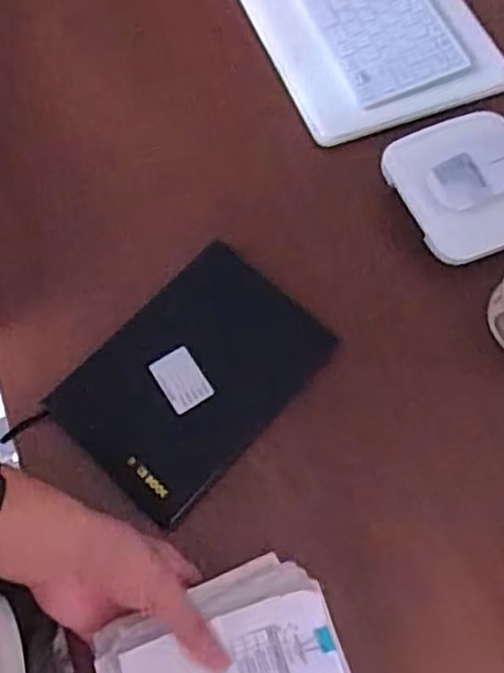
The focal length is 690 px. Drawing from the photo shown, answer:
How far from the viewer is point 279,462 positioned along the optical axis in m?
0.62

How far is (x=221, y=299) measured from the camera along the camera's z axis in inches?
25.16

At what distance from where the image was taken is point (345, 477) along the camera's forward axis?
61.4 centimetres

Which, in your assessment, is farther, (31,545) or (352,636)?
(352,636)

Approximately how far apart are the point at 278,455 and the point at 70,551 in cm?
22.6

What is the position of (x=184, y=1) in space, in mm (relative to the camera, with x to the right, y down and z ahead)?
(-95, -473, 939)

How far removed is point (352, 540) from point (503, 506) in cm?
12.6

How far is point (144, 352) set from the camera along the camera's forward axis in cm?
65.0

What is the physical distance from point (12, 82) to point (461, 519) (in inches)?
30.51

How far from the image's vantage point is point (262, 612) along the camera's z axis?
19.25 inches

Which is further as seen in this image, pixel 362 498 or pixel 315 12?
pixel 315 12

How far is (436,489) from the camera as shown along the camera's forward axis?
1.975ft

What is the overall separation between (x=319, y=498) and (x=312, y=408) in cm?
7.6

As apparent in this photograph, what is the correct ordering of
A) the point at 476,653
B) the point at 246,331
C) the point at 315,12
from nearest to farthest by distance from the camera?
the point at 476,653
the point at 246,331
the point at 315,12

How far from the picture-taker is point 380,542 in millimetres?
598

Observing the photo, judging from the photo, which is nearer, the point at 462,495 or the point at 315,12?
the point at 462,495

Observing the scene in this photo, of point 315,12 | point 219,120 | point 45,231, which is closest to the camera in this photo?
point 315,12

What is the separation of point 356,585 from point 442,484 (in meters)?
0.11

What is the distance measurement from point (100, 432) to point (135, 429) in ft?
0.11

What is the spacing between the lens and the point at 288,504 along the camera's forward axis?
0.61 meters

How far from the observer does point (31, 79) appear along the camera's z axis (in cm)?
91.8

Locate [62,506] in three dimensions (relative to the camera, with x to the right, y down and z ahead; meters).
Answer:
(-0.121, 0.106, 0.444)

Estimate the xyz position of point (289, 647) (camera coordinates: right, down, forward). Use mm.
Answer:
(24, 208, 489)
